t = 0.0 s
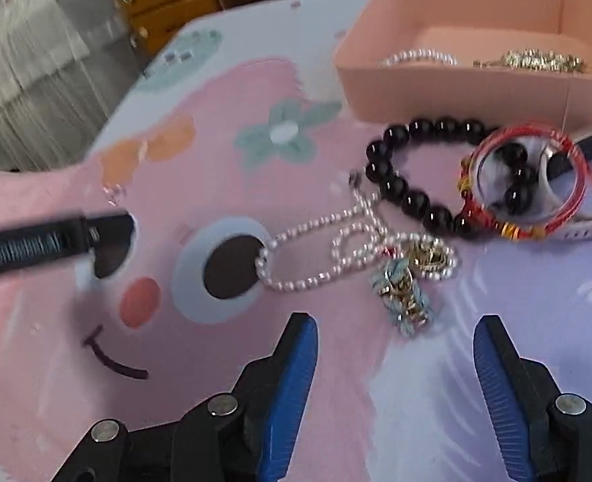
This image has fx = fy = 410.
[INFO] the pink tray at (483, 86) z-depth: 0.20 m
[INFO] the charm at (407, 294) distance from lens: 0.18 m
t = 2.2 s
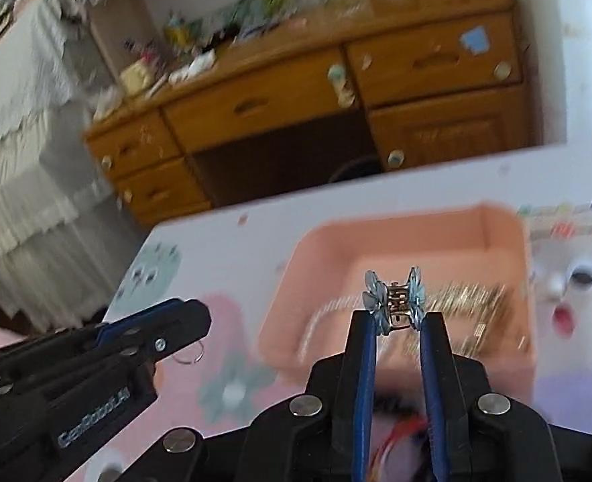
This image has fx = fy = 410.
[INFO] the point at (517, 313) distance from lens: 0.25 m
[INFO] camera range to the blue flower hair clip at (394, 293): 0.13 m
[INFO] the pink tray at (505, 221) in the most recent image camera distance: 0.27 m
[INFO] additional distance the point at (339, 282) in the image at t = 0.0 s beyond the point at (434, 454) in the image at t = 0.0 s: 0.06 m
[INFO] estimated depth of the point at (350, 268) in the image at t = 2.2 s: 0.36 m
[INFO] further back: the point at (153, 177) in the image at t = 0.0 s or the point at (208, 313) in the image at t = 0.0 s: The point at (153, 177) in the image at t = 0.0 s
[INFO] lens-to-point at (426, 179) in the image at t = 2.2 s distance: 0.40 m
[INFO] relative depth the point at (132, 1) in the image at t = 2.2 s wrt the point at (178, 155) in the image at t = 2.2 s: 0.17 m
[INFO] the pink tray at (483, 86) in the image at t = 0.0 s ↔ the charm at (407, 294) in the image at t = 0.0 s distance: 0.12 m
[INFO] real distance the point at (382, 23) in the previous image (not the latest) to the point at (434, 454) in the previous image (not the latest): 0.29 m
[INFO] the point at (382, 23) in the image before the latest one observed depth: 0.28 m
